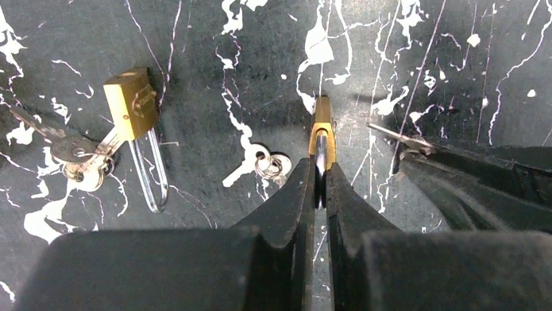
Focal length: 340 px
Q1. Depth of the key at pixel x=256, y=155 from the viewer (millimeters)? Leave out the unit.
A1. 189

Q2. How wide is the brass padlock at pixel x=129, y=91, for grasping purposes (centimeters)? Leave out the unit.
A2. 2.2

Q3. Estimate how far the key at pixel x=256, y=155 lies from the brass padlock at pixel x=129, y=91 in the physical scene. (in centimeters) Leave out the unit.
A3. 7.0

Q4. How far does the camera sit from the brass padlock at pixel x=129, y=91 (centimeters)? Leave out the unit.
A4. 14.6

